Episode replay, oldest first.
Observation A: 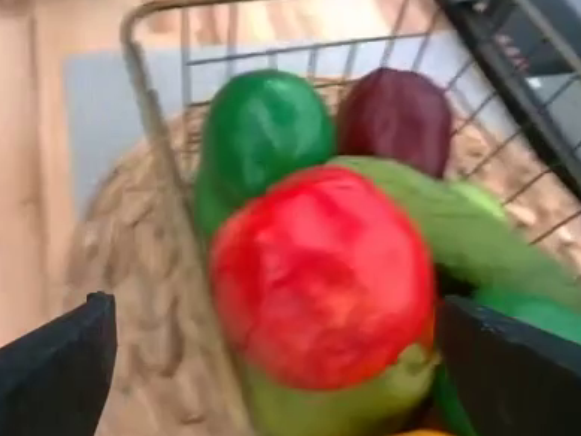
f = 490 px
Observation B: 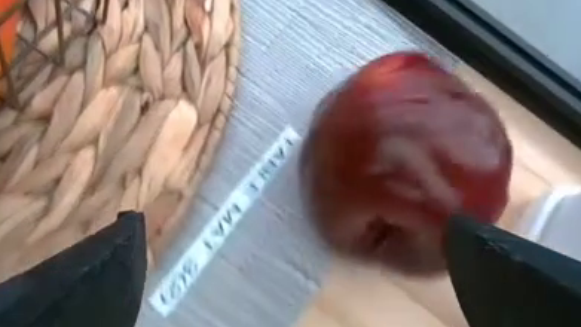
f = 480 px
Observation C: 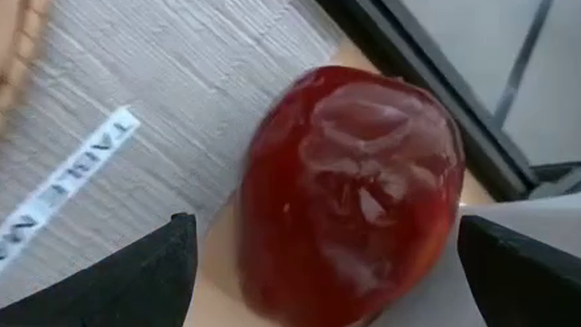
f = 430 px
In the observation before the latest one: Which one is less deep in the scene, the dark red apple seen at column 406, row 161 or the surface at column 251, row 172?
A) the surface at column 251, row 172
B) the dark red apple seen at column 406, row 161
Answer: B)
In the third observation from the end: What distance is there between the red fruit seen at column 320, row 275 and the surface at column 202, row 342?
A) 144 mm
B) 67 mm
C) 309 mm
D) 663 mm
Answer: A)
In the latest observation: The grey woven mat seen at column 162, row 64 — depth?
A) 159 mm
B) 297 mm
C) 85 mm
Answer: A)
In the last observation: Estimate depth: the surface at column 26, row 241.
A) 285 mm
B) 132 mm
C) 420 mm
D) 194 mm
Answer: B)
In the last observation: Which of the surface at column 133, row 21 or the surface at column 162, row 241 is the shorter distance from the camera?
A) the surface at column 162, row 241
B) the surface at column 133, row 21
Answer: A)
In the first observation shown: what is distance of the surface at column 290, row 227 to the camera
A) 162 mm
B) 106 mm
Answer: A)
